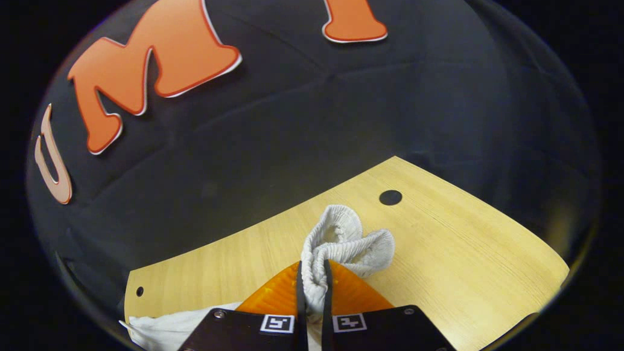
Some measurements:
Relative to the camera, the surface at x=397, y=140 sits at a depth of 52.8 centimeters.
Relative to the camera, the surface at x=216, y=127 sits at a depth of 30.8 centimeters.
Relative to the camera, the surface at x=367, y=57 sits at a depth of 36.4 centimeters.
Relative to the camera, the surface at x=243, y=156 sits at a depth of 35.9 centimeters.
